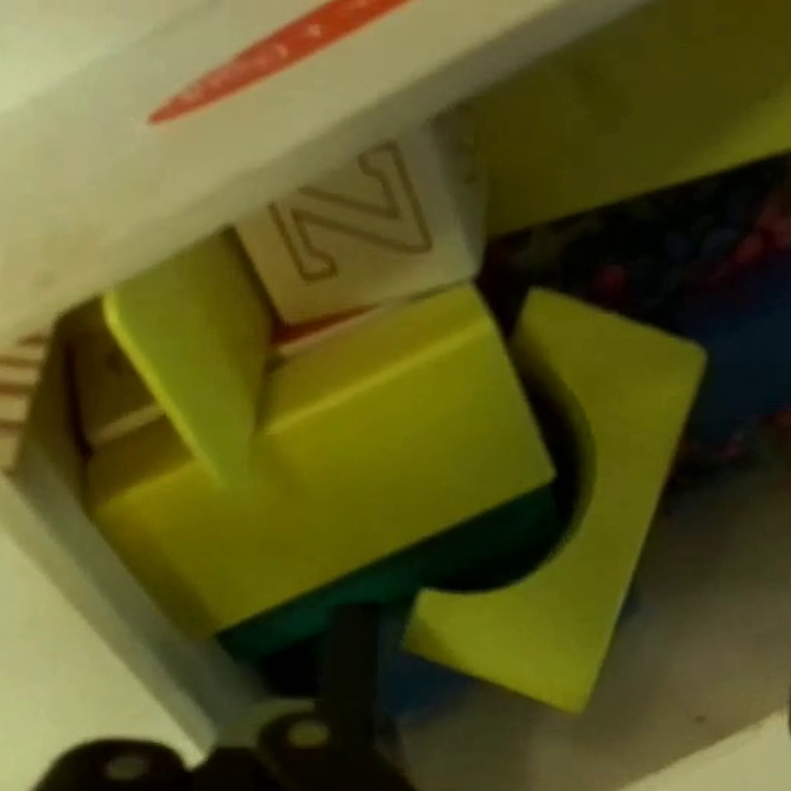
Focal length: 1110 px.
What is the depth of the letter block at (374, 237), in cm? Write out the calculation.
Real size ≈ 3.0 cm
Edges: (271, 294), (466, 188)
Apparent size = √((466 − 271)² + (294 − 188)²) = 222 px
Depth = focal length × real size ÷ apparent size = 1110 × 3.0 ÷ 222 = 15.0 cm
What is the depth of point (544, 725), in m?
0.206
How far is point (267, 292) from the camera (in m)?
0.152
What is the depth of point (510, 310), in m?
0.184
